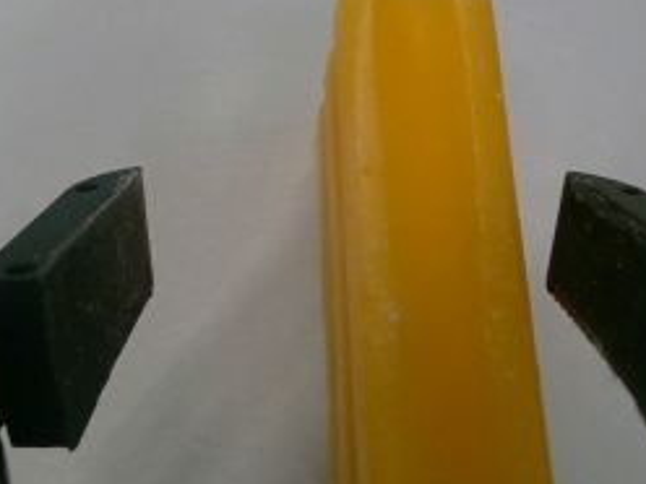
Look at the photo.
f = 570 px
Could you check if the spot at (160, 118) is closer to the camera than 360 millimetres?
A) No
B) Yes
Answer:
B) Yes
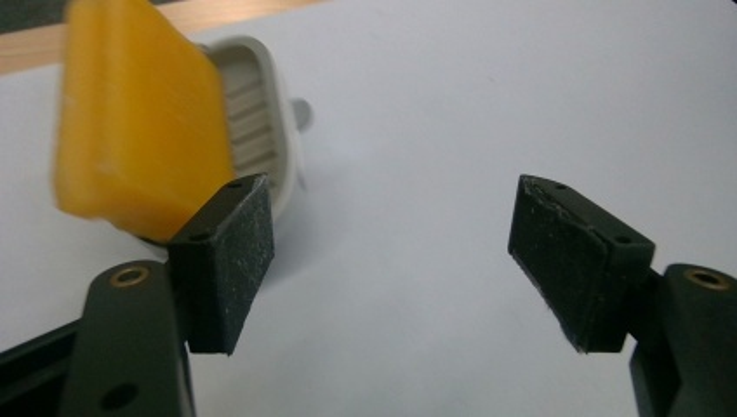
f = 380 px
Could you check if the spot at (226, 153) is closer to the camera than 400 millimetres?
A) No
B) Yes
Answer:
B) Yes
